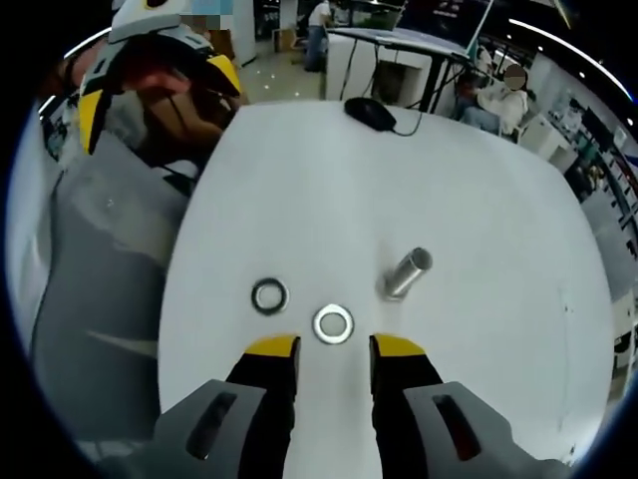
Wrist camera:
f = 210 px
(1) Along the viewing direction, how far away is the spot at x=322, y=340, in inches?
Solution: 6.6 inches
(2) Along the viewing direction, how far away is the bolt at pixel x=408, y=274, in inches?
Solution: 5.7 inches
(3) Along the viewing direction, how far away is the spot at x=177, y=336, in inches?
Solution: 6.2 inches
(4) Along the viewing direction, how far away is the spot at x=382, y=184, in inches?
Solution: 10.2 inches
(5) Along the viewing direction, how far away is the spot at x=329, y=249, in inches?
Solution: 8.3 inches
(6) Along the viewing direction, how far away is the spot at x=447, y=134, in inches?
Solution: 13.8 inches
